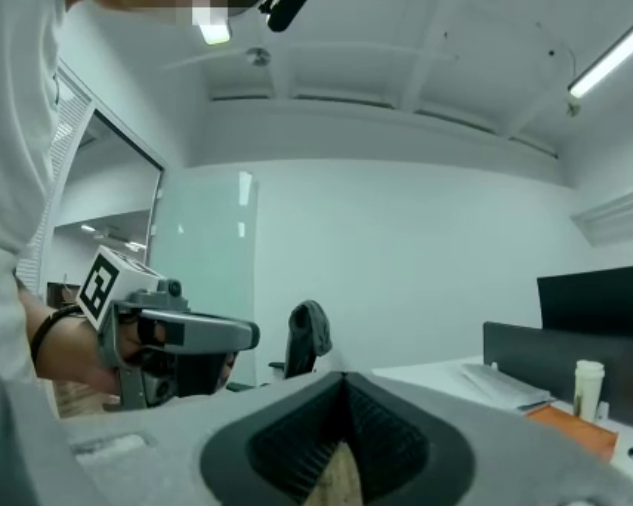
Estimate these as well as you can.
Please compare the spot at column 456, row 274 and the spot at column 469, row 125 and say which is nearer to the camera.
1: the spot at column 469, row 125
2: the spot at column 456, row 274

2

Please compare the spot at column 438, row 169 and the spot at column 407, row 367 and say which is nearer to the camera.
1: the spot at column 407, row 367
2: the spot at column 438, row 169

1

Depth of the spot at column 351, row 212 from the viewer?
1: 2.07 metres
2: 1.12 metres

1

